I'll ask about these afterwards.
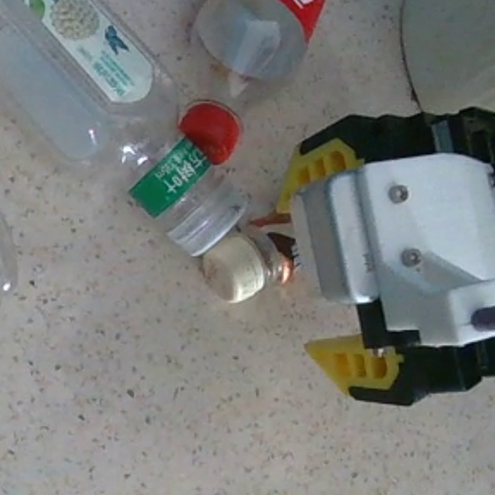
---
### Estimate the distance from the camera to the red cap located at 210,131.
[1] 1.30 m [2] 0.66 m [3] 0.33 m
[3]

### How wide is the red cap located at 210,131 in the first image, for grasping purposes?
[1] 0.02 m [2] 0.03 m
[2]

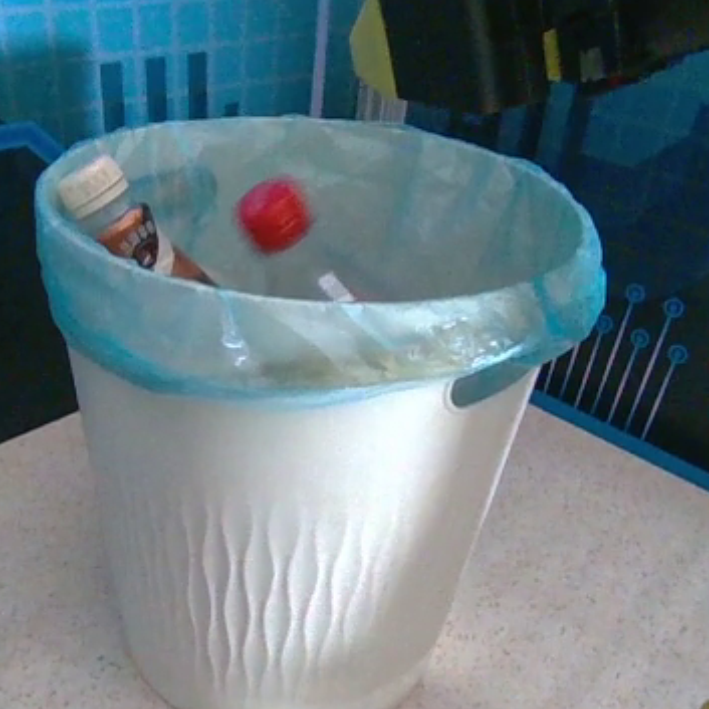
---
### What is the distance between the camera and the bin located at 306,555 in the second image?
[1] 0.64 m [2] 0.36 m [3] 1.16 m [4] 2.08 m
[2]

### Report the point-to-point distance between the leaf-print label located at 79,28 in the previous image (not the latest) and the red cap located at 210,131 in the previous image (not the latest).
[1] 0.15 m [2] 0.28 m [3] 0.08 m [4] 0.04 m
[3]

